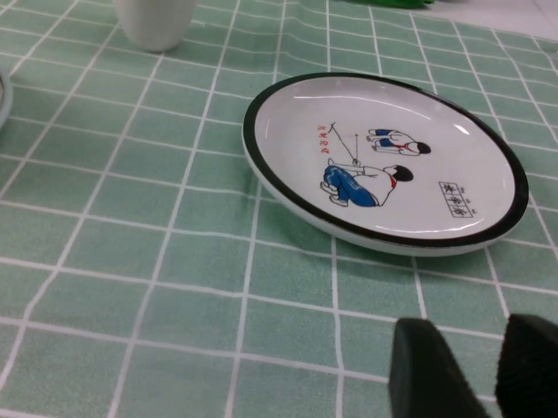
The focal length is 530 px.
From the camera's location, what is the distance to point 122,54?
433mm

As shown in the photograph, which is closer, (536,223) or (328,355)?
(328,355)

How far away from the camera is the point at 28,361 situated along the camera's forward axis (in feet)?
0.737

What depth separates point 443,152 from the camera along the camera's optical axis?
389 millimetres

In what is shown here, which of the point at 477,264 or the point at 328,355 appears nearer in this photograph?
the point at 328,355

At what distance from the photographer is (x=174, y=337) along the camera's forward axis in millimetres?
245

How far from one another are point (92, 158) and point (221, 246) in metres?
0.106

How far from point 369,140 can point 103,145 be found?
186 mm

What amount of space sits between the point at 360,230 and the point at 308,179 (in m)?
0.067

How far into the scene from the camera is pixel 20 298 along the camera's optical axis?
0.247 meters

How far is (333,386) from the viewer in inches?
9.41

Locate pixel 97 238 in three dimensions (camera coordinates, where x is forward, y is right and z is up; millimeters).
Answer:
(282, -97, -16)

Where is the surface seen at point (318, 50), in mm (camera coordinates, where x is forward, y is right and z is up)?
(497, 37, 148)

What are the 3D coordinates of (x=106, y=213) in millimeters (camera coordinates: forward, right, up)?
(297, -97, -3)

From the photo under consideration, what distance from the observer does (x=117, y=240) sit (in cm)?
28.3

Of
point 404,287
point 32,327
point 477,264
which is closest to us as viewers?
point 32,327

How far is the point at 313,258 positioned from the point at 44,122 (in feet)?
0.657

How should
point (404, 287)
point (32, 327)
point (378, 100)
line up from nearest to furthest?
point (32, 327) → point (404, 287) → point (378, 100)

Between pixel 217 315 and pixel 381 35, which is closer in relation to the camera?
pixel 217 315

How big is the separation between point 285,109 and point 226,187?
89mm

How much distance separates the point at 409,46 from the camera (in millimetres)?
536

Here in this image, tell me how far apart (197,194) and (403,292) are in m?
0.134

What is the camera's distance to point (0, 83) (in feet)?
1.128
